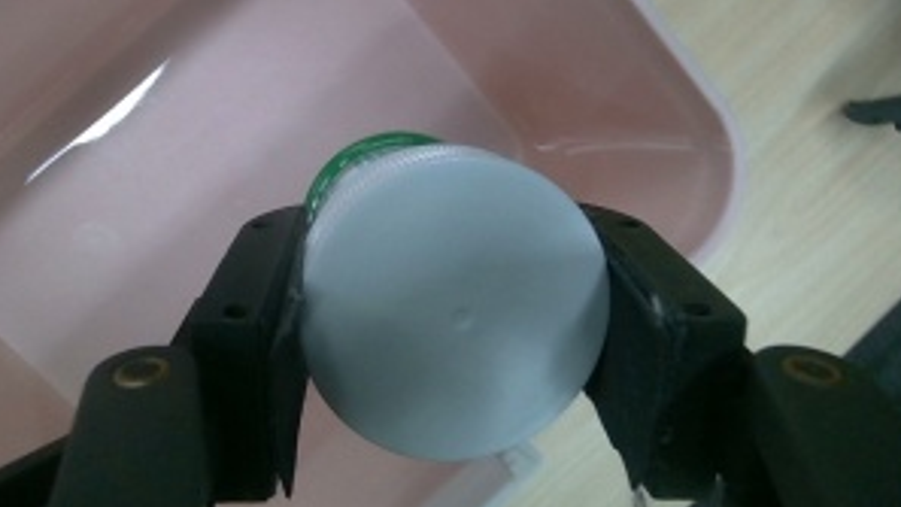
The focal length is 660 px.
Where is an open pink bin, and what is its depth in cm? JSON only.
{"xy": [110, 107], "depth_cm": 24.8}
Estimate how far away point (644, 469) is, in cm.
7.8
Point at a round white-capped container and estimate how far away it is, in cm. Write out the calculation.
Location: (447, 299)
Edge pixels: (294, 265), (603, 343)
Apparent size = sqrt((603 - 294)**2 + (343 - 265)**2) = 319 px
Physical size ~ 4.3 cm
Depth = focal length * physical size / apparent size = 660 * 4.3 / 319 = 8.9 cm
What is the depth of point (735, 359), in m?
0.073
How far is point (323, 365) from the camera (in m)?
0.088
